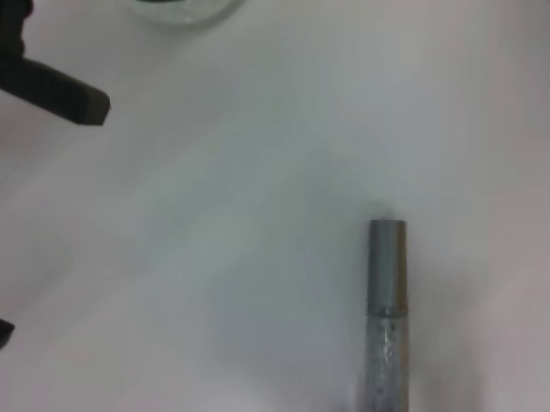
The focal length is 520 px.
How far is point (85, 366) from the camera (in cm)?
19.4
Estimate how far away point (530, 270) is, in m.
0.184
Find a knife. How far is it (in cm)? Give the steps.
Position in the image: (387, 317)
Opposite edges: (368, 315), (408, 316)
Apparent span = √((408 - 368)² + (316 - 315)²) = 40 px
True span ≈ 1.3 cm
Distance = focal length × true span / apparent span = 520 × 1.3 / 40 = 16.9 cm
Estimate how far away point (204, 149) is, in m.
0.193
